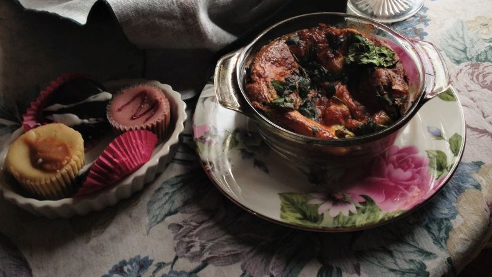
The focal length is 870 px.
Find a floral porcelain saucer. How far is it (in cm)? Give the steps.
Position in the image: (341, 189)
Edge pixels: (204, 168), (455, 168)
Size in the image = 455 − 204 = 251 px
True size ≈ 19.6 cm
Distance from the camera = focal length × true size / size in the image = 870 × 19.6 / 251 = 67.9 cm
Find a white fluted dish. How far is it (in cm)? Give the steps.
Position in the image: (110, 191)
Edge pixels: (18, 206), (186, 118)
Size in the image = √((186 − 18)² + (206 − 118)²) = 190 px
True size ≈ 14.7 cm
Distance from the camera = focal length × true size / size in the image = 870 × 14.7 / 190 = 67.3 cm
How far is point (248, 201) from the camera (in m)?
0.660
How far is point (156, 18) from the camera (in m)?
0.752
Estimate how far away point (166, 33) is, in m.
0.760
